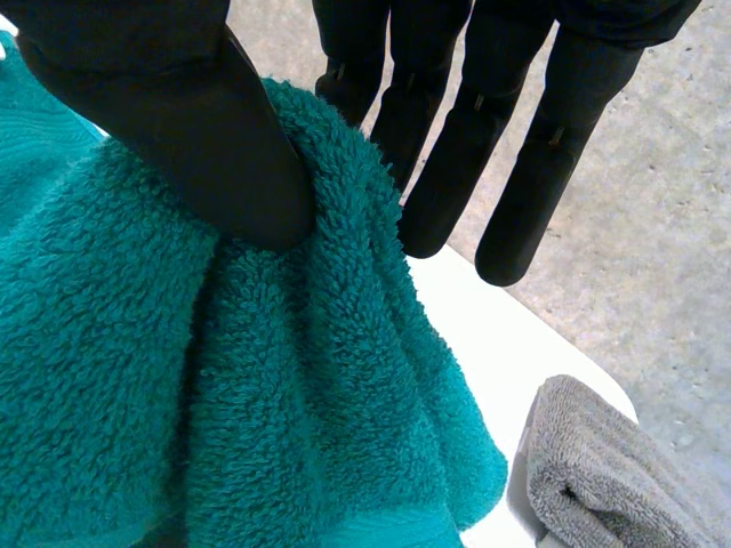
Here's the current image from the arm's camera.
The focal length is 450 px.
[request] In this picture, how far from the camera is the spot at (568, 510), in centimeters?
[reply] Depth: 28 centimeters.
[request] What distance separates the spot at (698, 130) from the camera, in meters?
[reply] About 0.54 meters.
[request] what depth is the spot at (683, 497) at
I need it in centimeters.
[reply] I'd say 32 centimeters.
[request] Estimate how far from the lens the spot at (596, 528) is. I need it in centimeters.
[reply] 27 centimeters.
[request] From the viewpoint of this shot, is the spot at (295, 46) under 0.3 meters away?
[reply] no
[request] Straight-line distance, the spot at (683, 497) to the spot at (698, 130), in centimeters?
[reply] Looks like 44 centimeters.
